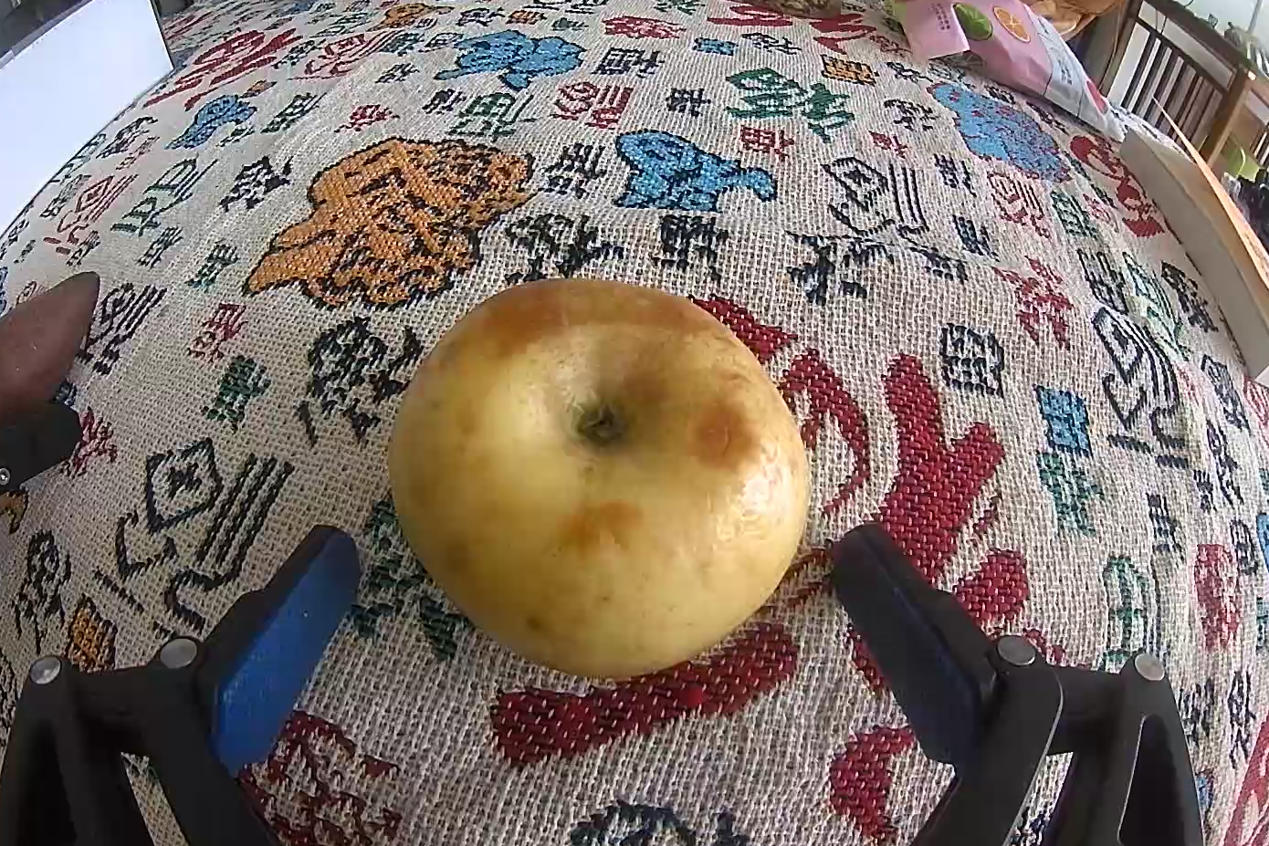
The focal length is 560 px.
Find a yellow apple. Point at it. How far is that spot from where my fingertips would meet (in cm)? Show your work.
Where the fingertips would meet: at (598, 524), depth ≈ 12.9 cm
Yellow apple: at (597, 467), depth ≈ 7.3 cm
Forward = object depth − fingertip depth = 7.3 − 12.9 = -5.6 cm
Right of the fingertips ≈ -0.1 cm
Down from the fingertips ≈ -2.4 cm
Total distance = √(forward² + right² + down²) = √((-5.6)² + (-0.1)² + (-2.4)²) = 6.1 cm
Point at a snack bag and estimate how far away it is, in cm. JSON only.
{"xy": [942, 10], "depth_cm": 24.4}
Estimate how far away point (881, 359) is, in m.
0.14
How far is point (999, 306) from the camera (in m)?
0.14
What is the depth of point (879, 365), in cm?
13.8
